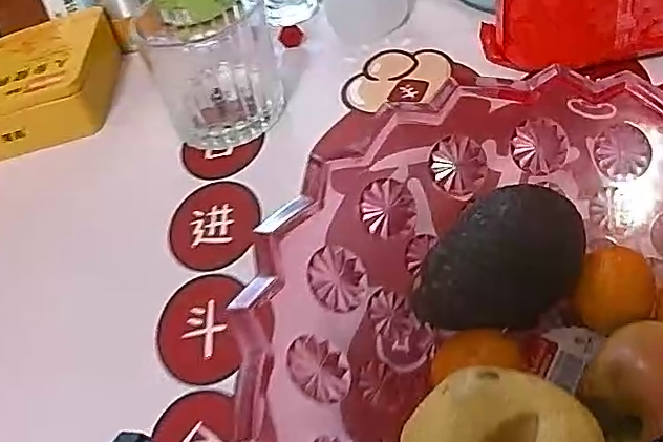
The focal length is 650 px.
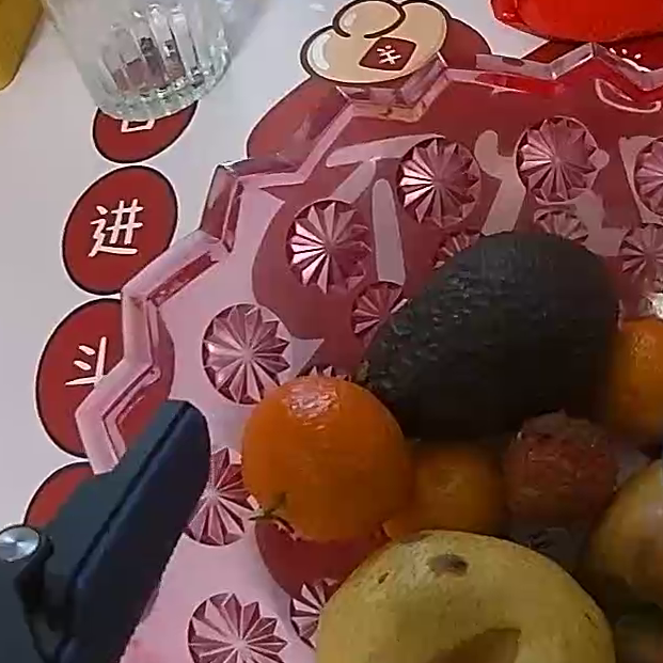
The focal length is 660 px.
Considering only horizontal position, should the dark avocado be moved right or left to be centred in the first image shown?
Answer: Left.
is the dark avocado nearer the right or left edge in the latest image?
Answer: Right.
